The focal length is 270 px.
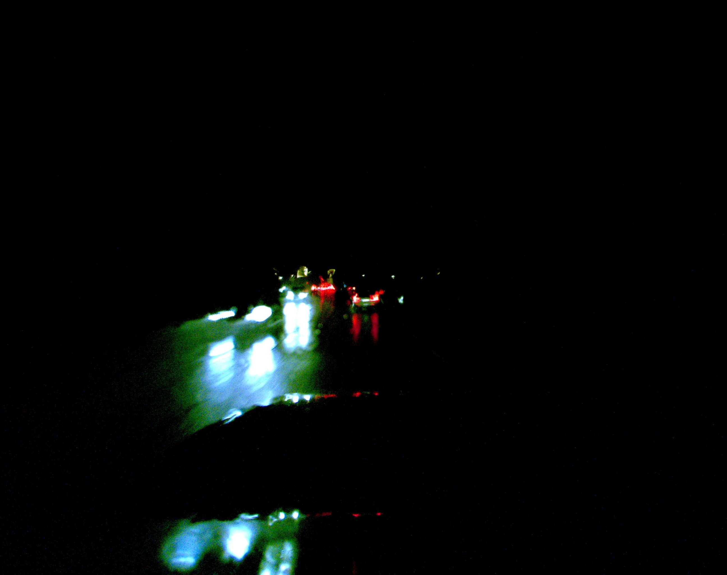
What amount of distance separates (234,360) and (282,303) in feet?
21.7

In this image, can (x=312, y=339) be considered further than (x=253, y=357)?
Yes

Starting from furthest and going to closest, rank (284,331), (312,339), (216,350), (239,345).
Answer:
(239,345) → (284,331) → (312,339) → (216,350)

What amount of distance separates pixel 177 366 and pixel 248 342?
16.7 feet

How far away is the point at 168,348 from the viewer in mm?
7704

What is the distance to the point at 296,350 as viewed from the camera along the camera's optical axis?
6.82m

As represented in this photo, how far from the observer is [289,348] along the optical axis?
23.3 ft

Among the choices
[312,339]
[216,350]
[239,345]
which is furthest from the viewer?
[239,345]

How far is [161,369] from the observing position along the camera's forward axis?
5.60 meters

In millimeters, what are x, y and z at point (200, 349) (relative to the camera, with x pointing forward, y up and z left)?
(7191, -1664, 4440)

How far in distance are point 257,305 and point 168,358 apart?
191 inches

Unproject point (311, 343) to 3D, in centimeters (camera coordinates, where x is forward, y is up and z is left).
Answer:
(771, -162, 163)

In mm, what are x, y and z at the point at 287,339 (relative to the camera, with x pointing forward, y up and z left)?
(8509, -1643, 2520)

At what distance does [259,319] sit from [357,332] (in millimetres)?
8123

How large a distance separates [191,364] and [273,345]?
209 centimetres

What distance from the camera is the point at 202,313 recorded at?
54.3 ft

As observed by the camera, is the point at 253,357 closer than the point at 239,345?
Yes

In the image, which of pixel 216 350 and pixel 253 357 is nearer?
pixel 253 357

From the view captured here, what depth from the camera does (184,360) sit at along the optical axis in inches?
243

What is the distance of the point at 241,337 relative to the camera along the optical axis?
10903mm

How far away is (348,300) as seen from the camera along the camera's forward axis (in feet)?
59.3

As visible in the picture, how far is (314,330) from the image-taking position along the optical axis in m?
10.5

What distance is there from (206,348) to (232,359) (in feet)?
6.06
